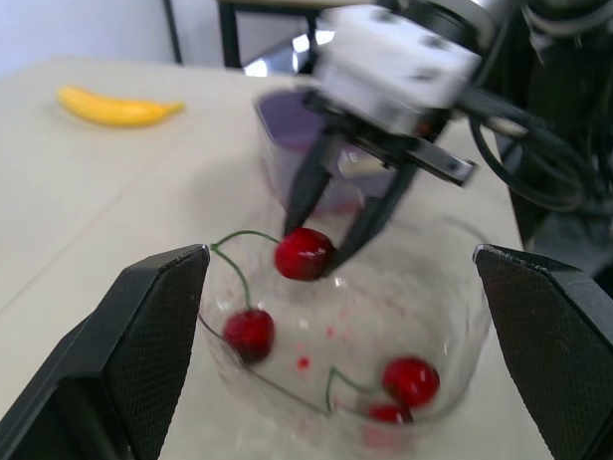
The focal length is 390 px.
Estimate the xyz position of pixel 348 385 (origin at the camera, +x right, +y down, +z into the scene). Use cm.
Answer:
(2.7, 9.9, 24.8)

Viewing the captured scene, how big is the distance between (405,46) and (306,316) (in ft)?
0.674

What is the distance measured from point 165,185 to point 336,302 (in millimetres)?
233

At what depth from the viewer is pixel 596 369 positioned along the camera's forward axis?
0.199 ft

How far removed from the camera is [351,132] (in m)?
0.200

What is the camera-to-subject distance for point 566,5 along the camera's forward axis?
25.3 centimetres

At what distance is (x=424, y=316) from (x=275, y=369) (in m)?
0.118

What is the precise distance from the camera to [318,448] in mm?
217

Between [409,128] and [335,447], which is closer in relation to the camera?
[409,128]

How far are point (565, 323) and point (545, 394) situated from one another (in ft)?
0.051

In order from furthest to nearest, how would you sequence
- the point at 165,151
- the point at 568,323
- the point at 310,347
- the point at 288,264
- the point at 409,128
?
1. the point at 165,151
2. the point at 310,347
3. the point at 288,264
4. the point at 409,128
5. the point at 568,323

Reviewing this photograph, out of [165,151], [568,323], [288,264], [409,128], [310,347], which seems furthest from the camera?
[165,151]

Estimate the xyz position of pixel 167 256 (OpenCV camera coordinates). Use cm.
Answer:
(-3.0, 0.6, 8.4)

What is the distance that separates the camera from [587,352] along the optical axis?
6.2cm

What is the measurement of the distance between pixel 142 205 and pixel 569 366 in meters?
0.388

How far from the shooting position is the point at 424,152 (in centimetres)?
18.8

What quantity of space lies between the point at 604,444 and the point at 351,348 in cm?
21.4

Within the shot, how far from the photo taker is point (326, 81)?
0.142 metres

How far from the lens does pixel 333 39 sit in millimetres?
134

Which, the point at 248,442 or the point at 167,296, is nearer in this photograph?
the point at 167,296

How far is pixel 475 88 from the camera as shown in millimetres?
142

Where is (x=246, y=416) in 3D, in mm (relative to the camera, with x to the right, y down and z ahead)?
(-35, 110, 231)

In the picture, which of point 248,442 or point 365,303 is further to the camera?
point 365,303
